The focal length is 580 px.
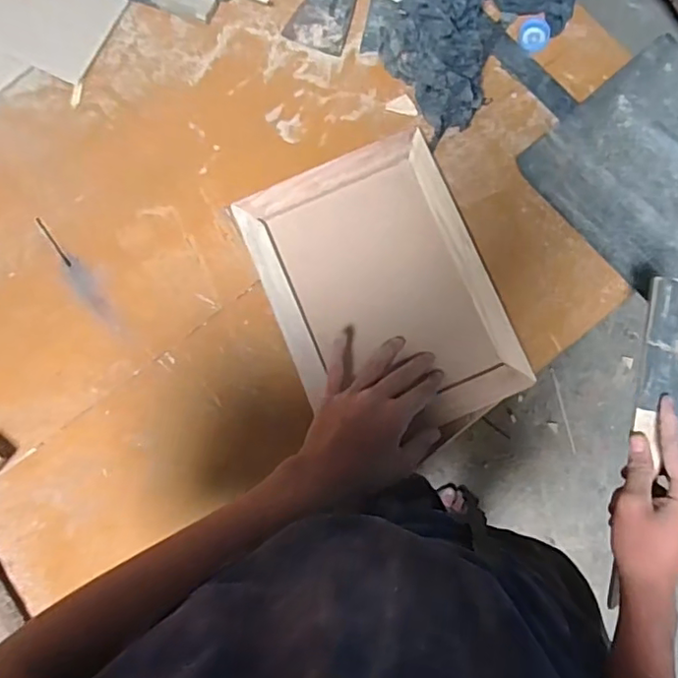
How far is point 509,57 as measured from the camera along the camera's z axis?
62.7 cm

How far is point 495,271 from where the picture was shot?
0.575 m

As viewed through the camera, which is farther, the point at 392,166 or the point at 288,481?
the point at 392,166

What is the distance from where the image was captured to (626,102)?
59.2cm

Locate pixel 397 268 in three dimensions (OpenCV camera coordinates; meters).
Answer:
(0.063, -0.071, 0.599)

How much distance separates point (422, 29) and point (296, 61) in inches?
6.13

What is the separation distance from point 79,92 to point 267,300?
0.324 metres

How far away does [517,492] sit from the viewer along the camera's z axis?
4.134 ft

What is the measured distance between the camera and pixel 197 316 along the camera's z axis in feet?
2.063

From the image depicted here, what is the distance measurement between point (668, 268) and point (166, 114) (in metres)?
0.558

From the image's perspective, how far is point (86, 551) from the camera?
1.932ft

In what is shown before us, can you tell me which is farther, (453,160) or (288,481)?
(453,160)

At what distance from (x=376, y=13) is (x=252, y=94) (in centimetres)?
16.3

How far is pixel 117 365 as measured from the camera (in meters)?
0.631

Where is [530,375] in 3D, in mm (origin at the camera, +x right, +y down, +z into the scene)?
(187, 36, 540)

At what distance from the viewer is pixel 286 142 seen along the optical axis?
25.76 inches

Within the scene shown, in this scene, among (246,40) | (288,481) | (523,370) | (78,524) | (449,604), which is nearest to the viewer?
(449,604)

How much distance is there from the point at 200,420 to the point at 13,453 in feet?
0.616

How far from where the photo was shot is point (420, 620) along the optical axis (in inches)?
11.55

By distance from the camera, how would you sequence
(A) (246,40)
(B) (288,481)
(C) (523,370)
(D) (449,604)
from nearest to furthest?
(D) (449,604), (B) (288,481), (C) (523,370), (A) (246,40)

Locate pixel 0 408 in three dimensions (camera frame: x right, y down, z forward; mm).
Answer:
(-339, 74, 646)

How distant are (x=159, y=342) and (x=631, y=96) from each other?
1.819 ft

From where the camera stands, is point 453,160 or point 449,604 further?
point 453,160
